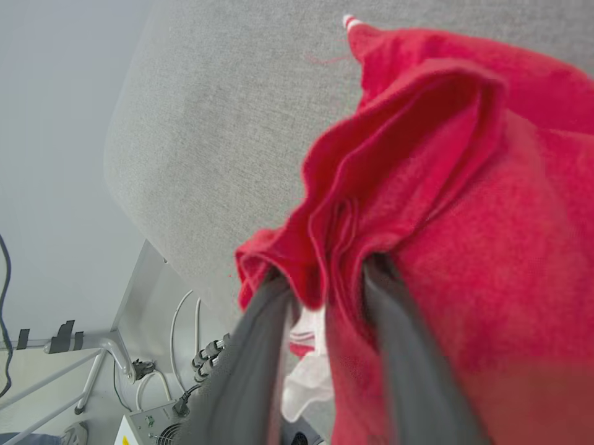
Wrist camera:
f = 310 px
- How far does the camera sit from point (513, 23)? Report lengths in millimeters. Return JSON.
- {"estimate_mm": 116}
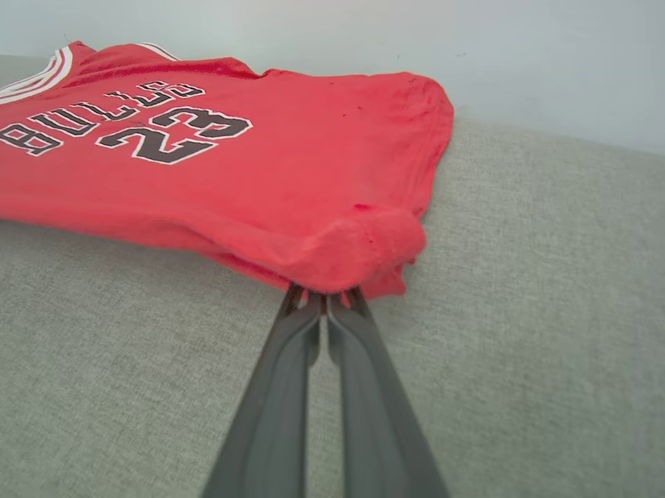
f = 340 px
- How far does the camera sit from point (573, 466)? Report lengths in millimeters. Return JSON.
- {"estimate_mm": 130}
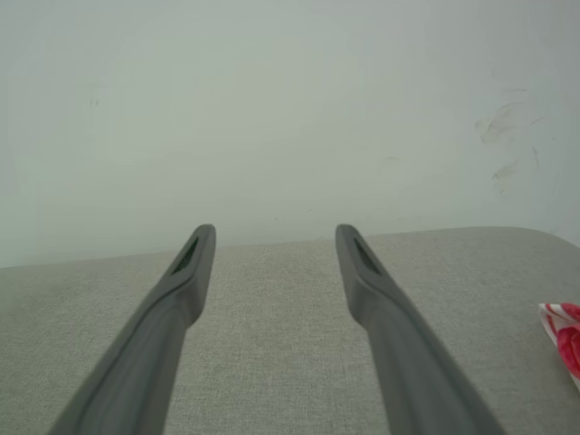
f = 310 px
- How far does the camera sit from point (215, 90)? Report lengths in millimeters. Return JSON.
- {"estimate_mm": 535}
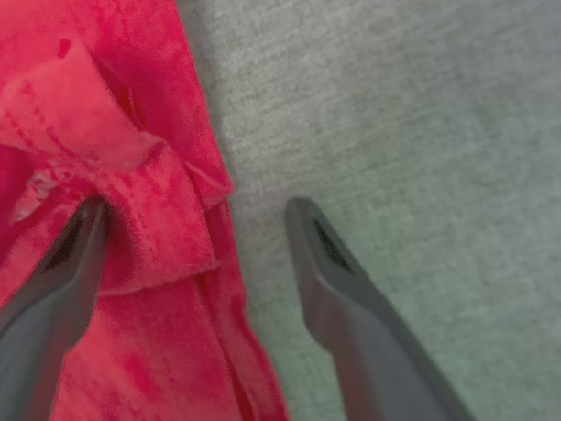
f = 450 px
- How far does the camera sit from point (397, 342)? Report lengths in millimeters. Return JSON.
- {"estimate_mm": 75}
